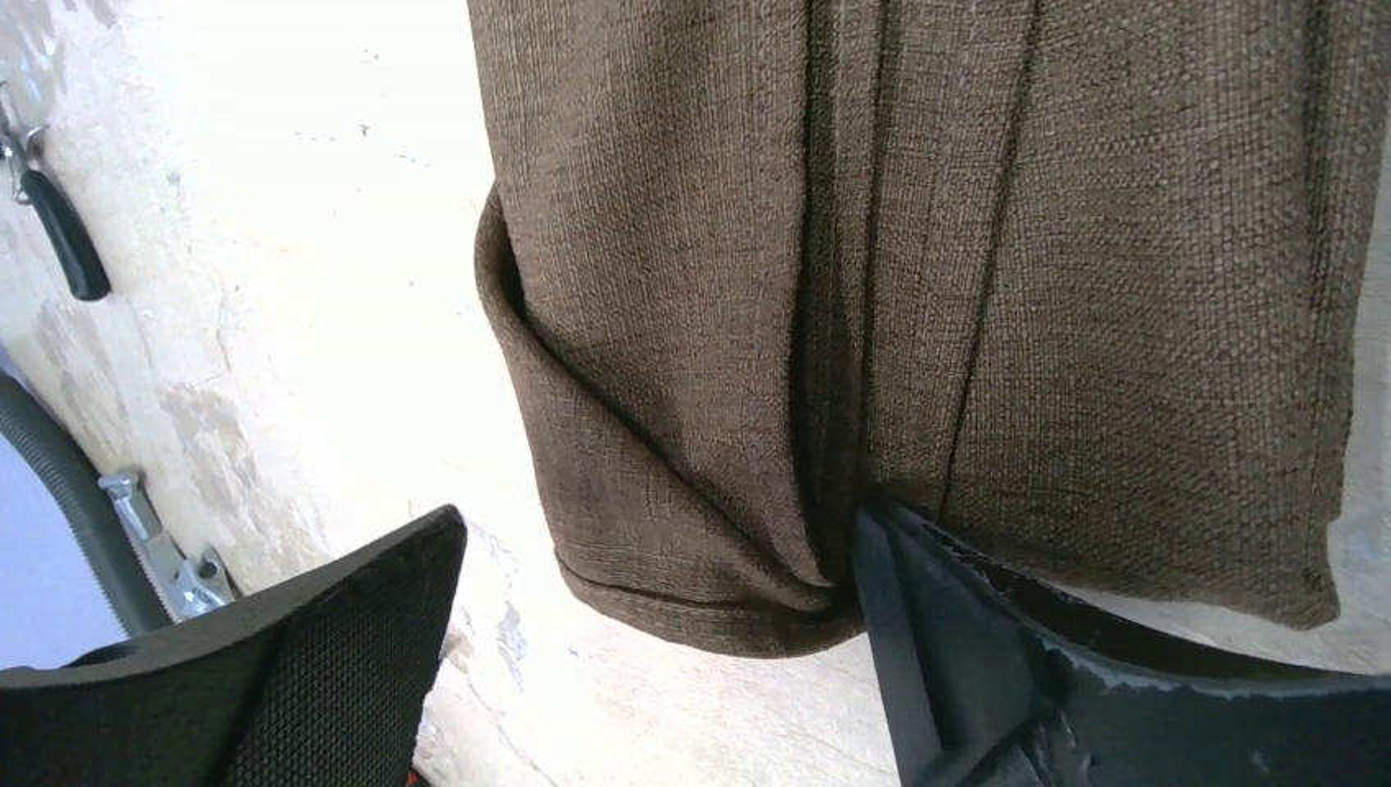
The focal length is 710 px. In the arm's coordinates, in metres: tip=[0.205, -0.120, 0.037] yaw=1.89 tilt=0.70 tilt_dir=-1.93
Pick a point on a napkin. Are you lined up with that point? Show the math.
Napkin: at (917, 246)
Going straight down, the gripper lands at: (669, 519)
Error right in the image ≈ 0.041 m
Error up in the image ≈ 0.060 m
Image right, in the arm's axes = (cos(yaw), sin(yaw)) = (cos(1.89), sin(1.89)) = (-0.314, 0.949)
Image up, in the arm's axes = (-sin(yaw), cos(yaw)) = (-0.949, -0.314)
Move = error right * image right + error up * image up = 0.041 * (-0.314, 0.949) + 0.060 * (-0.949, -0.314) = (-0.070, 0.020) m
Target = tip + move = (0.205, -0.120) + (-0.070, 0.020) = (0.135, -0.100) m
Length of the move = sqrt((-0.070)^2 + 0.020^2) = 0.073 m
Lined up (within 0.02 m)? 0.073 >= 0.02, so no
